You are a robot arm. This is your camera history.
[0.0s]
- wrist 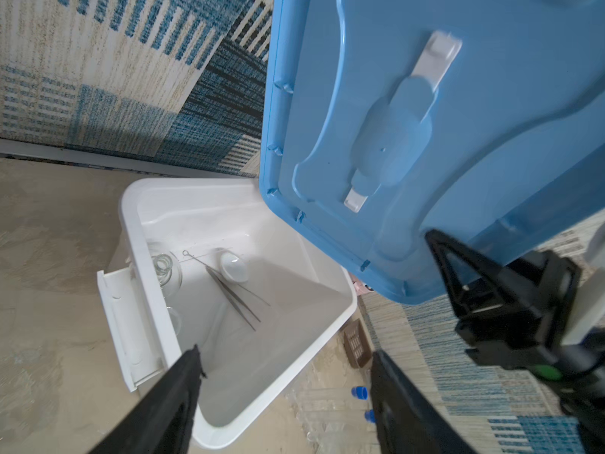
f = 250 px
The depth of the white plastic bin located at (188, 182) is 277 mm.
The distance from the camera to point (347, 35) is 185 mm.
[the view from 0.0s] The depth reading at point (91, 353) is 291 mm.
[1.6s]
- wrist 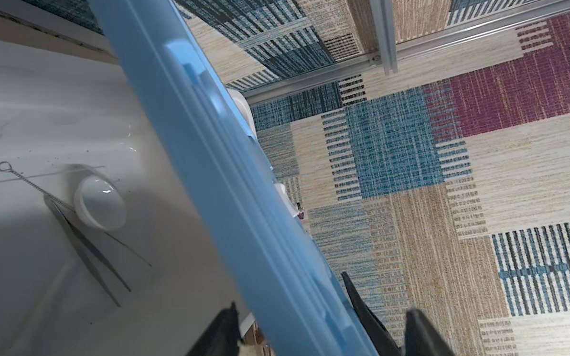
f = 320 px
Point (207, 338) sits 86 mm from the camera.
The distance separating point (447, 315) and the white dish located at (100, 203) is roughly 693 mm.
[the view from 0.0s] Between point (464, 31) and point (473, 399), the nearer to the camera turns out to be point (464, 31).
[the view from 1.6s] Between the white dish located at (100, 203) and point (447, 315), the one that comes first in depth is the white dish located at (100, 203).
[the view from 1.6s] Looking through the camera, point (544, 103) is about 609 mm away.
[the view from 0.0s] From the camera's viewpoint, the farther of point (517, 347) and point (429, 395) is point (429, 395).
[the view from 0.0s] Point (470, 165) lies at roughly 196 mm from the camera.
